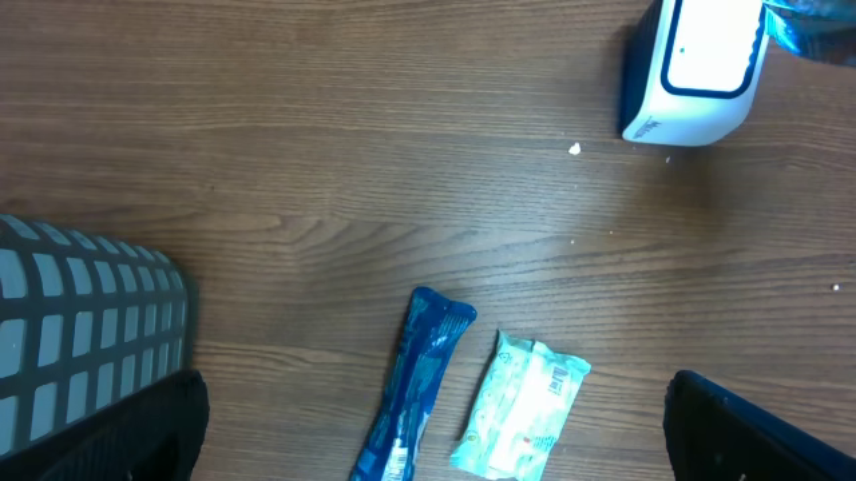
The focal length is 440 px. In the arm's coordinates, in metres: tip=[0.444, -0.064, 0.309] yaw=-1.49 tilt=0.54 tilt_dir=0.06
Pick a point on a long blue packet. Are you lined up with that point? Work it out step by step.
Long blue packet: at (442, 318)
Where the gripper would land: (424, 307)
Gap right in the image ≈ 0.015 m
Gap up in the image ≈ -0.008 m
Image right, in the arm's axes = (cos(yaw), sin(yaw)) = (cos(-1.49), sin(-1.49)) = (0.081, -0.997)
Image up, in the arm's axes = (-sin(yaw), cos(yaw)) = (0.997, 0.081)
Move = gap right · image right + gap up · image up = 0.015 · (0.081, -0.997) + (-0.008) · (0.997, 0.081) = (-0.007, -0.016) m
Goal = tip + move = (0.444, -0.064) + (-0.007, -0.016) = (0.437, -0.080) m
Length of the move = √((-0.007)² + (-0.016)²) = 0.017 m
Lined up (within 0.02 m)? 0.017 < 0.02, so yes
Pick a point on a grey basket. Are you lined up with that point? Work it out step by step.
Grey basket: at (96, 294)
Where the gripper would land: (424, 307)
Gap right in the image ≈ -0.193 m
Gap up in the image ≈ 0.015 m
Image right, in the arm's axes = (cos(yaw), sin(yaw)) = (cos(-1.49), sin(-1.49)) = (0.081, -0.997)
Image up, in the arm's axes = (-sin(yaw), cos(yaw)) = (0.997, 0.081)
Move = gap right · image right + gap up · image up = -0.193 · (0.081, -0.997) + 0.015 · (0.997, 0.081) = (-0.001, 0.194) m
Goal = tip + move = (0.444, -0.064) + (-0.001, 0.194) = (0.443, 0.130) m
Length of the move = √((-0.001)² + 0.194²) = 0.194 m
Lined up (within 0.02 m)? 0.194 ≥ 0.02, so no
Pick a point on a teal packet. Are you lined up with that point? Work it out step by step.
Teal packet: at (532, 380)
Where the gripper would land: (424, 307)
Gap right in the image ≈ 0.093 m
Gap up in the image ≈ -0.060 m
Image right, in the arm's axes = (cos(yaw), sin(yaw)) = (cos(-1.49), sin(-1.49)) = (0.081, -0.997)
Image up, in the arm's axes = (-sin(yaw), cos(yaw)) = (0.997, 0.081)
Move = gap right · image right + gap up · image up = 0.093 · (0.081, -0.997) + (-0.060) · (0.997, 0.081) = (-0.052, -0.098) m
Goal = tip + move = (0.444, -0.064) + (-0.052, -0.098) = (0.392, -0.162) m
Length of the move = √((-0.052)² + (-0.098)²) = 0.111 m
Lined up (within 0.02 m)? 0.111 ≥ 0.02, so no
